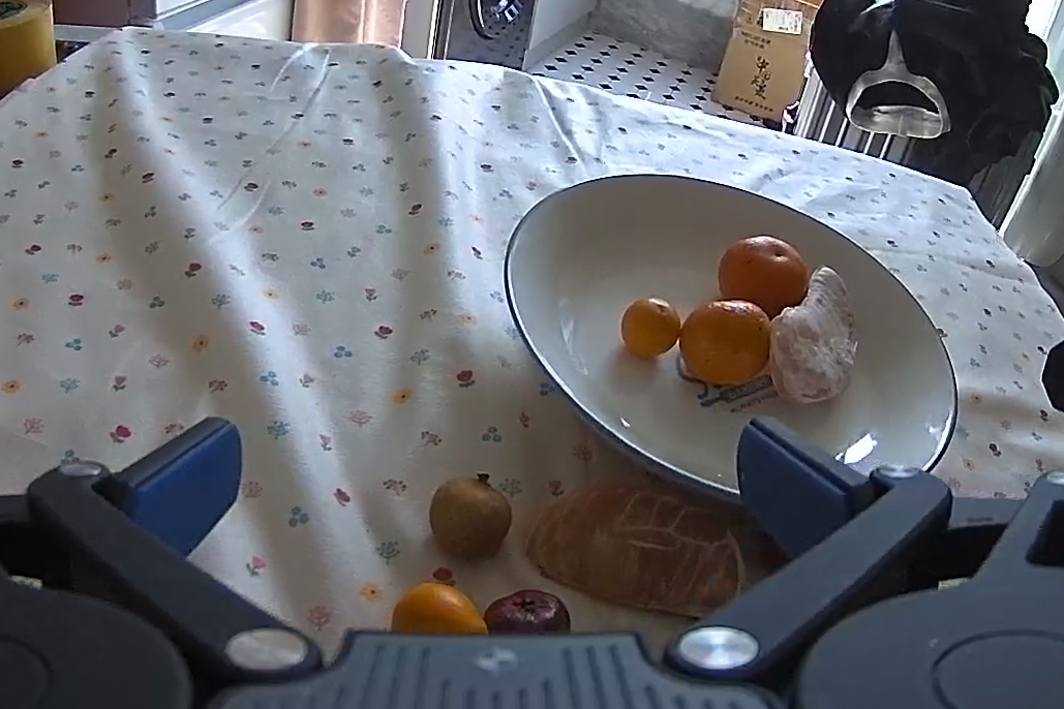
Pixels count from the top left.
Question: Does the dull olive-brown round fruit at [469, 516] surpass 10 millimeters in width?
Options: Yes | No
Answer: Yes

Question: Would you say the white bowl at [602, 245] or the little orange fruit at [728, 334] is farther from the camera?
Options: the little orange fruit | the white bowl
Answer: the white bowl

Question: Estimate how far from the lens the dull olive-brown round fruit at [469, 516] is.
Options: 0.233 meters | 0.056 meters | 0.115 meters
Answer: 0.233 meters

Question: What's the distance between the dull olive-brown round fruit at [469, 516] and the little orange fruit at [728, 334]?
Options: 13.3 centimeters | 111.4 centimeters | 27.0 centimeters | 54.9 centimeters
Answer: 13.3 centimeters

